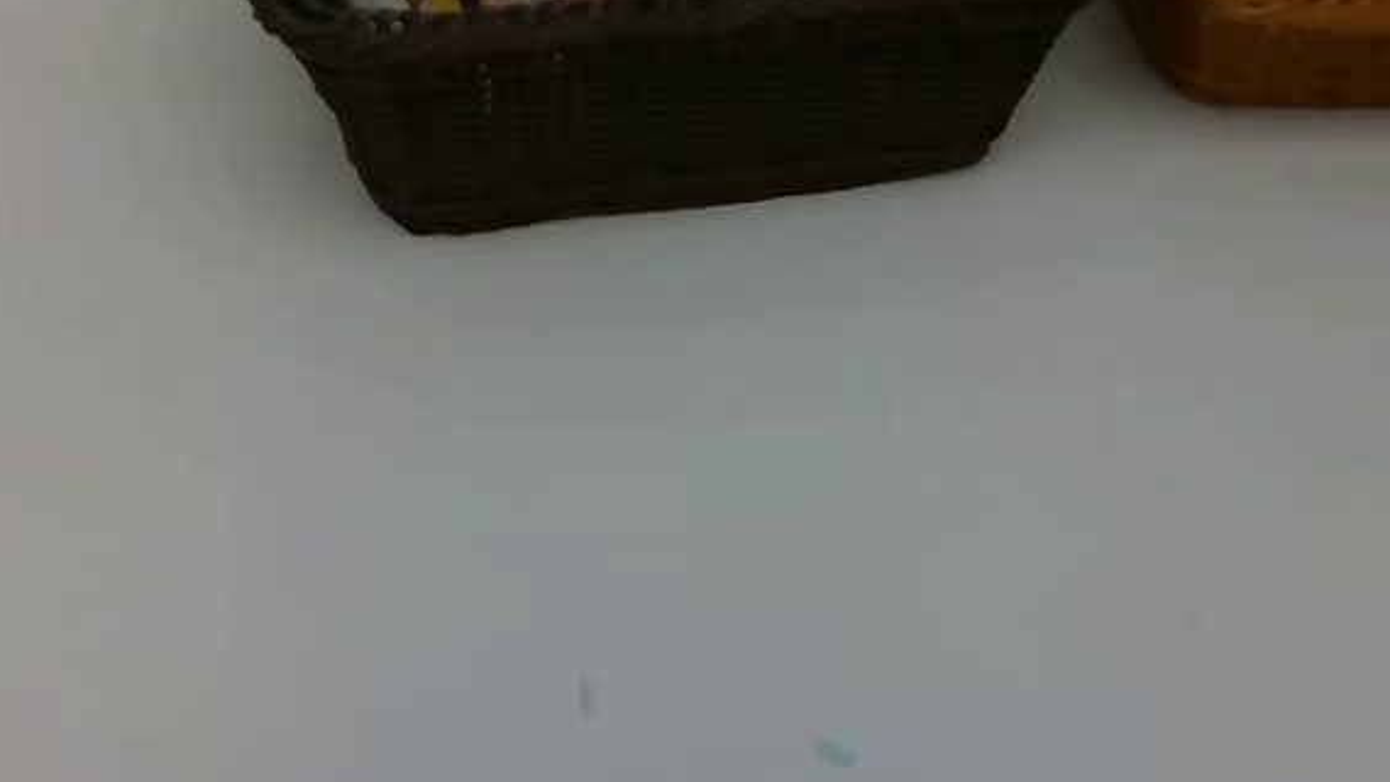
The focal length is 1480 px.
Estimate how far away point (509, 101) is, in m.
0.381
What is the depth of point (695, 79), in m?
0.390
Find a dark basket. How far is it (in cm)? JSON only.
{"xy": [687, 91], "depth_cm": 39.4}
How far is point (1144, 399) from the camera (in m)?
0.406
